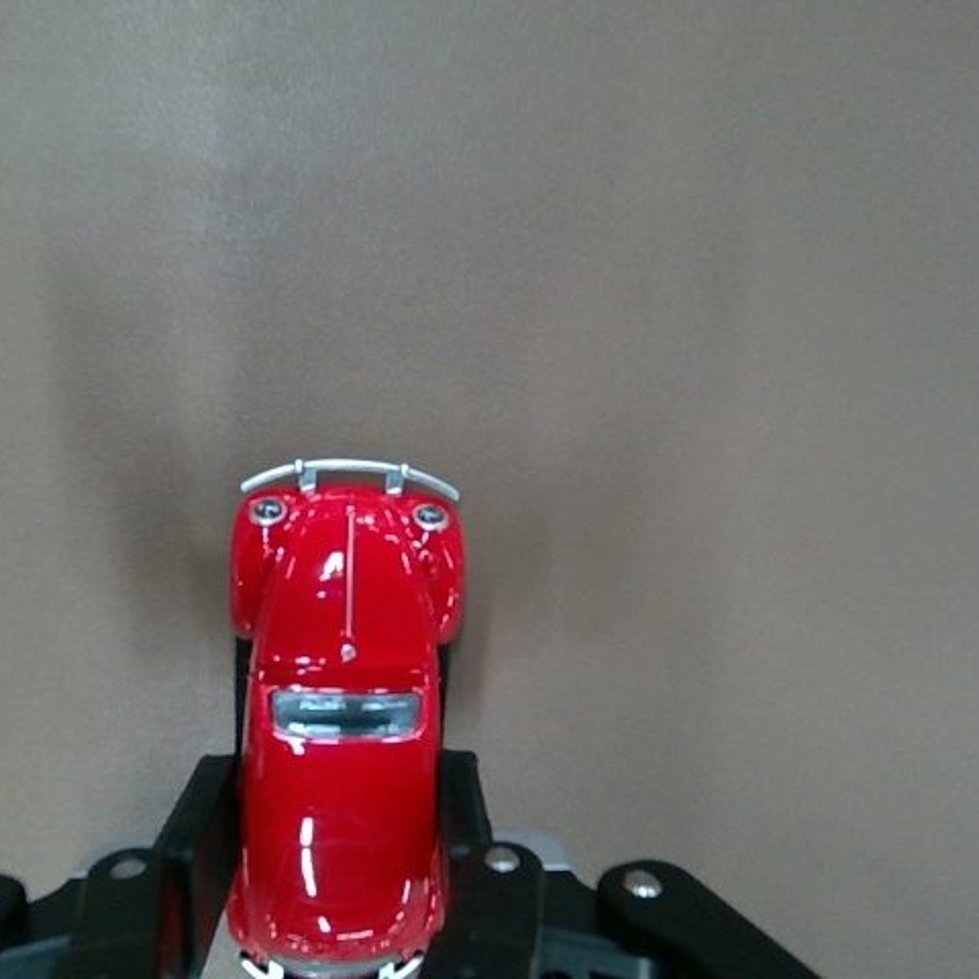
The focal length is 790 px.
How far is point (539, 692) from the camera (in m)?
0.174
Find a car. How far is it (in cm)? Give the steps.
Pixel: (347, 555)
Edge pixels: (237, 718), (441, 720)
Size in pixels = sqrt((441 - 237)**2 + (720 - 718)**2) = 204 px
Physical size ~ 3.5 cm
Depth = focal length * physical size / size in pixels = 790 * 3.5 / 204 = 13.6 cm
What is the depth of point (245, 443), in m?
0.162
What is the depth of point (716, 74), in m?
0.157
